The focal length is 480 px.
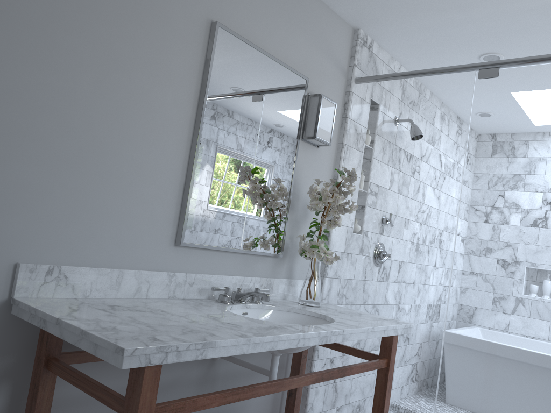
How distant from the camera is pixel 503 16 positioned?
2.56m

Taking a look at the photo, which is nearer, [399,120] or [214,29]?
[214,29]

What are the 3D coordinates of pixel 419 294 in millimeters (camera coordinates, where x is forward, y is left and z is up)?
(5742, -1732, -1059)

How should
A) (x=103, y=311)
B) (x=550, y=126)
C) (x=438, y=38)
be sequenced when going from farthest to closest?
(x=550, y=126) > (x=438, y=38) > (x=103, y=311)

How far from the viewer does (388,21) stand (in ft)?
9.18

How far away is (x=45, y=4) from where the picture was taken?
1530 mm

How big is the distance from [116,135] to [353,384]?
423cm

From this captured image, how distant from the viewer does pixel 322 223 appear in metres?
2.47

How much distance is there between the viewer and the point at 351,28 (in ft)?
9.60

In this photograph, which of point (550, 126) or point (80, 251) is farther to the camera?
point (550, 126)

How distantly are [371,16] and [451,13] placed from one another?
44 centimetres

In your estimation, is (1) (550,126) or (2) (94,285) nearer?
(2) (94,285)

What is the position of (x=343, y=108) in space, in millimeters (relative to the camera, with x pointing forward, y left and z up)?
(2912, -415, 599)

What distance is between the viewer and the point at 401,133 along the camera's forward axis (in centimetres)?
662

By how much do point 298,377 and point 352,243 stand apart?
4094mm

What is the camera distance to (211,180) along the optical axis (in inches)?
82.3

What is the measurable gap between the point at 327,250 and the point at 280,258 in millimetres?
288

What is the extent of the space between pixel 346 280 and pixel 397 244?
0.85 metres

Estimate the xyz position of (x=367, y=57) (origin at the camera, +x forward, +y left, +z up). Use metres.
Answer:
(3.02, -0.58, 0.94)

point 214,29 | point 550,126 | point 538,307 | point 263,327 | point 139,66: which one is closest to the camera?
point 263,327

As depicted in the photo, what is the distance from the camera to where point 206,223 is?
6.85ft

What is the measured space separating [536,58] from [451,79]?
15.7 feet

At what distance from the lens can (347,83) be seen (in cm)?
292
